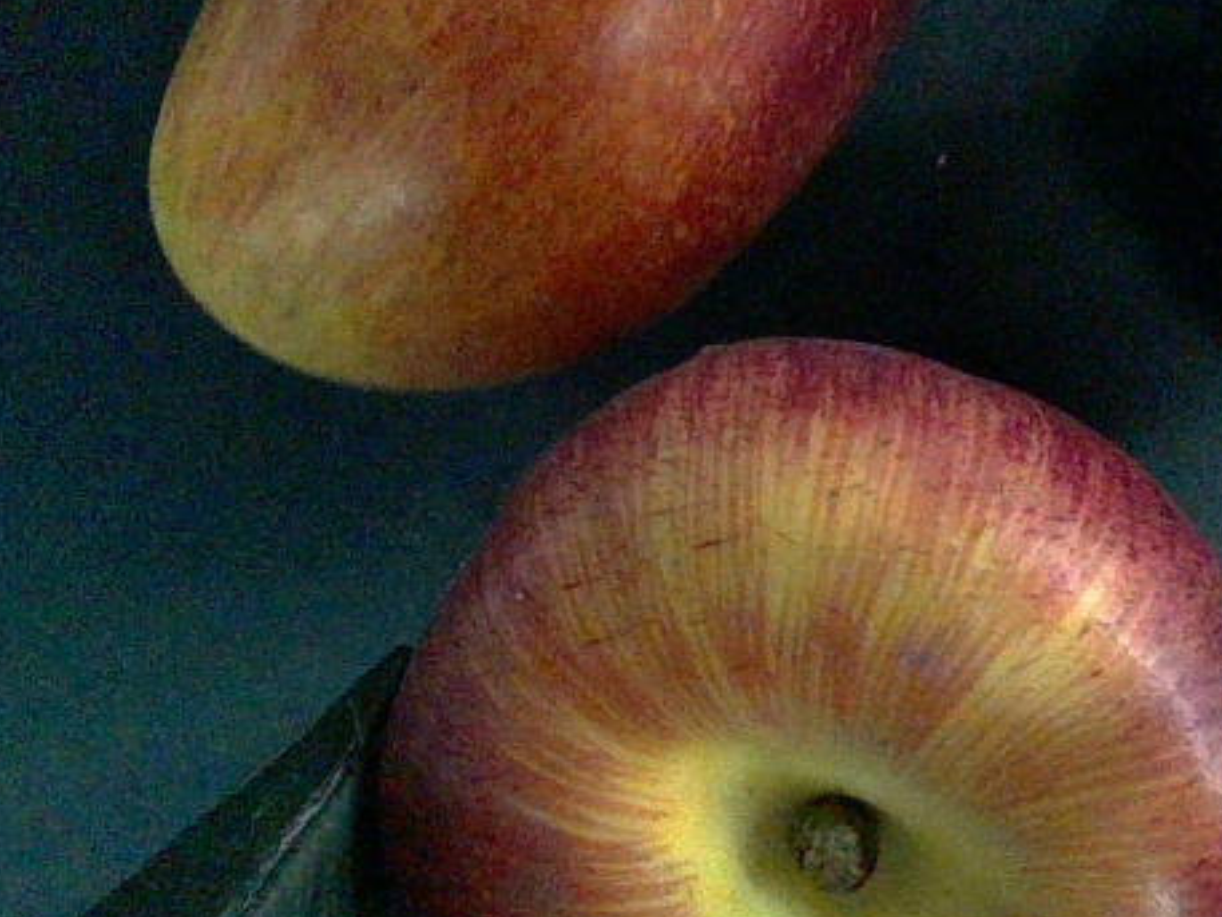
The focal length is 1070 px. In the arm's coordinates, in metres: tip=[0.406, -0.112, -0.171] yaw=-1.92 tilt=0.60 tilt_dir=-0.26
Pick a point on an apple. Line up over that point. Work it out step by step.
Apple: at (843, 683)
Spot straight below the gripper: (833, 692)
Error right in the image ~ 0.000 m
Error up in the image ~ 0.005 m
Image right, in the arm's axes = (cos(yaw), sin(yaw)) = (cos(-1.92), sin(-1.92)) = (-0.342, -0.940)
Image up, in the arm's axes = (-sin(yaw), cos(yaw)) = (0.940, -0.342)
Move = error right * image right + error up * image up = 0.000 * (-0.342, -0.940) + 0.005 * (0.940, -0.342) = (0.005, -0.002) m
New position = tip + move = (0.406, -0.112) + (0.005, -0.002) = (0.411, -0.114) m
Length of the move = sqrt(0.005**2 + (-0.002)**2) = 0.005 m
Already lined up (within 0.02 m)? 0.005 < 0.02, so yes
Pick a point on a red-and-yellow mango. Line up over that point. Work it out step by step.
Red-and-yellow mango: at (562, 65)
Spot straight below the gripper: (833, 692)
Error right in the image ~ -0.022 m
Error up in the image ~ 0.051 m
Image right, in the arm's axes = (cos(yaw), sin(yaw)) = (cos(-1.92), sin(-1.92)) = (-0.342, -0.940)
Image up, in the arm's axes = (-sin(yaw), cos(yaw)) = (0.940, -0.342)
Move = error right * image right + error up * image up = -0.022 * (-0.342, -0.940) + 0.051 * (0.940, -0.342) = (0.055, 0.003) m
New position = tip + move = (0.406, -0.112) + (0.055, 0.003) = (0.461, -0.109) m
Length of the move = sqrt(0.055**2 + 0.003**2) = 0.055 m
Already lined up (within 0.02 m)? 0.055 >= 0.02, so no
